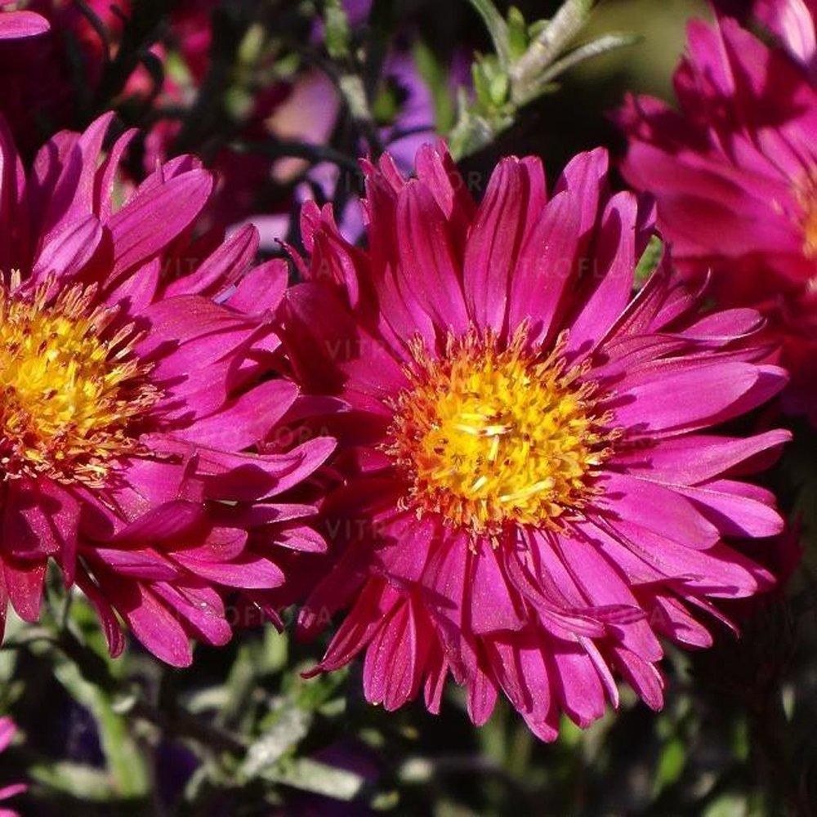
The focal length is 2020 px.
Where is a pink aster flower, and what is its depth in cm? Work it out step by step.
Location: (522, 439)
Endpoints: (440, 149), (587, 721)
Span in the image = sqrt((587 - 440)**2 + (721 - 149)**2) = 591 px
Actual span ~ 3.5 cm
Distance from the camera = focal length * actual span / span in the image = 2020 * 3.5 / 591 = 12.0 cm
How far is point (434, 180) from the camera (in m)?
0.116
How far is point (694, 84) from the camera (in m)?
0.137
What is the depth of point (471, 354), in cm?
12.7
